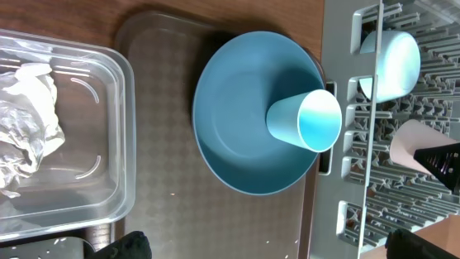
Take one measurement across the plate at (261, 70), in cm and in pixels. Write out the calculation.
Actual span ≈ 19.8 cm
Edges: (248, 194), (264, 32)
Apparent span = √((264 - 248)² + (194 - 32)²) = 163 px
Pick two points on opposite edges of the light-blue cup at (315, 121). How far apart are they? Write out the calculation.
Actual span ≈ 9.6 cm
Edges: (271, 133), (341, 115)
Apparent span = √((341 - 271)² + (133 - 115)²) = 72 px
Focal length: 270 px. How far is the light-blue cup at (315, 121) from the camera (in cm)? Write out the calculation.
Depth = focal length × actual span / apparent span = 270 × 9.6 / 72 = 36.0 cm
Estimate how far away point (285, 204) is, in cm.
43.5
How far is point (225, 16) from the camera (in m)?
0.342
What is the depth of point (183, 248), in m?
0.345
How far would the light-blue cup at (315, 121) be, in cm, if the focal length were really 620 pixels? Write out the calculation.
Depth = focal length × actual span / apparent span = 620 × 9.6 / 72 = 82.7 cm
